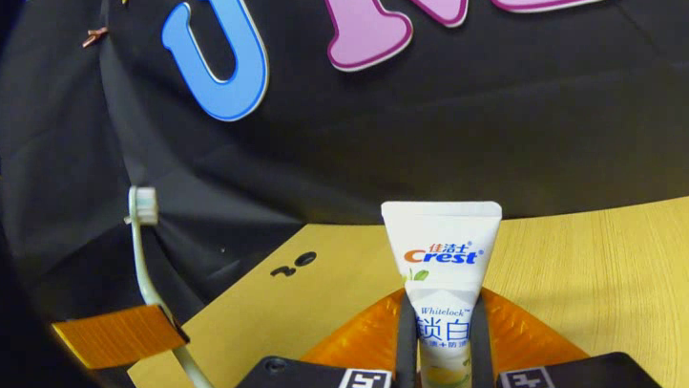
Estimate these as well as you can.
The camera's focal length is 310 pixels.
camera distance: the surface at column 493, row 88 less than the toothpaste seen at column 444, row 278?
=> no
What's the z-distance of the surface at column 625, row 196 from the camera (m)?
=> 0.28
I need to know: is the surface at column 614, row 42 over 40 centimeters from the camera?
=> no
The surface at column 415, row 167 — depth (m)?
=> 0.44
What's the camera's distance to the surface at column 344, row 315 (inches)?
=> 17
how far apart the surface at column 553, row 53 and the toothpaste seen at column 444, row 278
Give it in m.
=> 0.28
